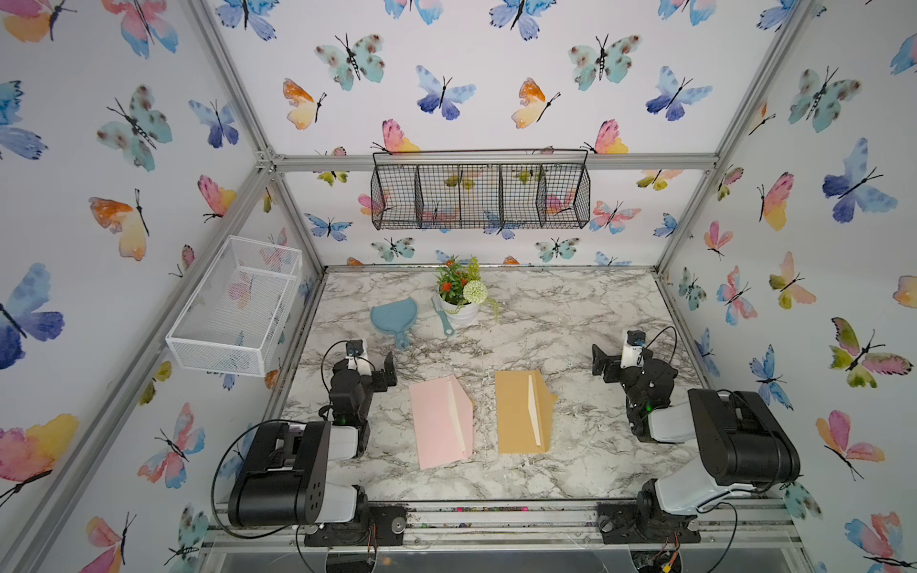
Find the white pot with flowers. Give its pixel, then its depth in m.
(459, 286), 0.988 m
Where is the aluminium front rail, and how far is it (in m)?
(563, 524), 0.767 m
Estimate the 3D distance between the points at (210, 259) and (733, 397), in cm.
94.7
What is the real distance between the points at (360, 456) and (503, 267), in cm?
80.3
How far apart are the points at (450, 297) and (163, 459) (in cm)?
66.9
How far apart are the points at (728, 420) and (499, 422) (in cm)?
51.4
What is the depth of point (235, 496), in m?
0.429
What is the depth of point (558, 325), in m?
1.089
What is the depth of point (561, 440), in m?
0.876
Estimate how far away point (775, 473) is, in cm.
45.6
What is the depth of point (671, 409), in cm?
63.7
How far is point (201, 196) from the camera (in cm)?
76.6
